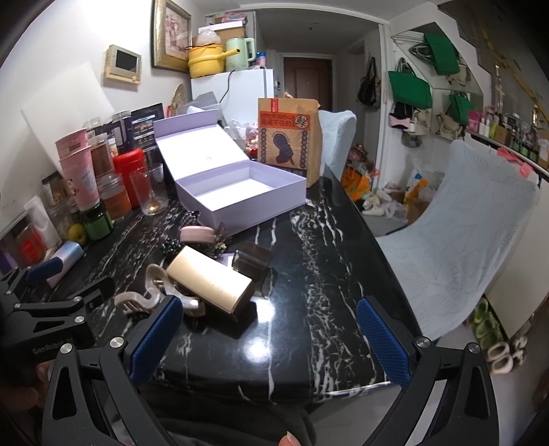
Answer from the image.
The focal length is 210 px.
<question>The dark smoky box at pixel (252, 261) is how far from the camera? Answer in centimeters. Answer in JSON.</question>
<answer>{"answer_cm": 26}</answer>
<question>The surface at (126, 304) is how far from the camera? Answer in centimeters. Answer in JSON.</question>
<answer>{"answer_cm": 21}</answer>
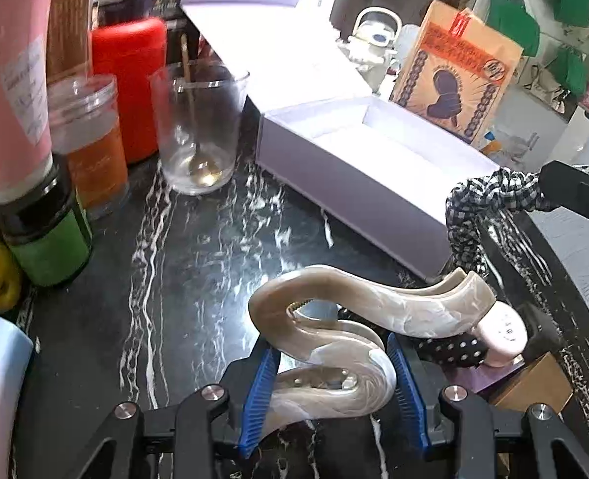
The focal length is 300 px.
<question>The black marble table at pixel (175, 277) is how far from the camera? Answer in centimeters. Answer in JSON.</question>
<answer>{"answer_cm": 21}</answer>
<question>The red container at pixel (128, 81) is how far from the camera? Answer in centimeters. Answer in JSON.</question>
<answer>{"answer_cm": 23}</answer>
